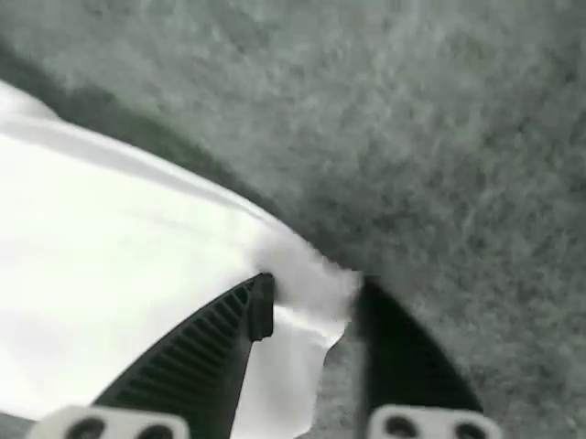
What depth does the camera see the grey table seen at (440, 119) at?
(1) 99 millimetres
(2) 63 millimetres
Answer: (1) 99 millimetres
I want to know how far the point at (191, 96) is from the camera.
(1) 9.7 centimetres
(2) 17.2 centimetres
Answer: (1) 9.7 centimetres
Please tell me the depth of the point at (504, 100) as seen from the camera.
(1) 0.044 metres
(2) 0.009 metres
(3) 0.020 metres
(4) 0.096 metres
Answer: (4) 0.096 metres
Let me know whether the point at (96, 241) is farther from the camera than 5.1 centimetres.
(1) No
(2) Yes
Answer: (2) Yes
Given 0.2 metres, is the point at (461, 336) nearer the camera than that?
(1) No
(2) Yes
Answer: (2) Yes
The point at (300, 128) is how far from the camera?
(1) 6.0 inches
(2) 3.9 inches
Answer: (2) 3.9 inches
